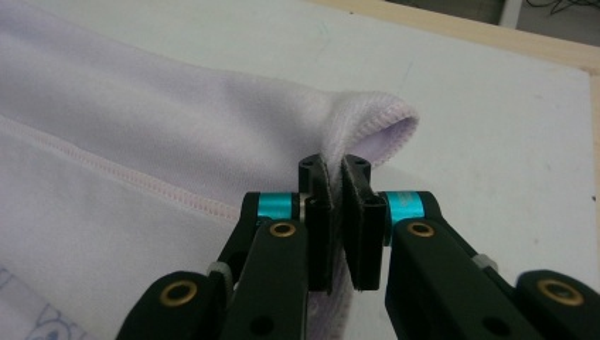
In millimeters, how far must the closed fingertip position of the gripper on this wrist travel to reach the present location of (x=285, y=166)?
46

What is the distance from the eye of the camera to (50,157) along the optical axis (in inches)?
7.02

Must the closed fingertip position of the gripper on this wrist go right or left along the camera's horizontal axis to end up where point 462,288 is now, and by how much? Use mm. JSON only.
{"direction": "right", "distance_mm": 19}

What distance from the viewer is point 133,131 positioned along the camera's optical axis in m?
0.17

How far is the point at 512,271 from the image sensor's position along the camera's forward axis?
0.491 ft

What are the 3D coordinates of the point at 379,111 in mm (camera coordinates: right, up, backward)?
(34, 25, -130)

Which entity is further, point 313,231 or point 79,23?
point 79,23

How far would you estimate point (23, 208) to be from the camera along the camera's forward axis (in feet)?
0.54

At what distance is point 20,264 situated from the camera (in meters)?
0.14

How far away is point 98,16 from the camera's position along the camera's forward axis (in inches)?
11.60

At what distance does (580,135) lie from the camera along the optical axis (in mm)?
199

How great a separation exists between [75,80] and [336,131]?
0.579ft

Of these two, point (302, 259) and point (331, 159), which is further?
point (331, 159)

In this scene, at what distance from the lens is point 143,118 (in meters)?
0.17

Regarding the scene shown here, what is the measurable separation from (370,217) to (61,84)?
216mm

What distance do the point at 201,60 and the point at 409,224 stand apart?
9.13 inches

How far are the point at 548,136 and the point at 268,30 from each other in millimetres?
229

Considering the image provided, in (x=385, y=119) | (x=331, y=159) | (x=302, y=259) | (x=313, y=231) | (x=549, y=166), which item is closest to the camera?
(x=302, y=259)

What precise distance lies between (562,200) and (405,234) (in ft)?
0.54

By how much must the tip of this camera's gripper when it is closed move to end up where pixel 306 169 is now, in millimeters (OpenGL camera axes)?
(-7, 7, 19)

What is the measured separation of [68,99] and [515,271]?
0.27 meters

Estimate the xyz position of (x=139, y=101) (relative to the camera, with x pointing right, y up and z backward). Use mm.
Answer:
(-95, 40, -181)

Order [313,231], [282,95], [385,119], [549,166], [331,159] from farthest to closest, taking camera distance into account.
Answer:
[549,166] > [282,95] > [385,119] > [331,159] > [313,231]

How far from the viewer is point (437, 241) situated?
6.4cm

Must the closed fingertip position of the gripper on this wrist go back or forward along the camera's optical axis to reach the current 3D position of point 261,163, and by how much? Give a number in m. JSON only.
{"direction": "forward", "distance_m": 0.046}

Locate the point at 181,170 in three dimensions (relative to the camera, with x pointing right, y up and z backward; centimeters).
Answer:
(-6.2, -0.1, -16.3)
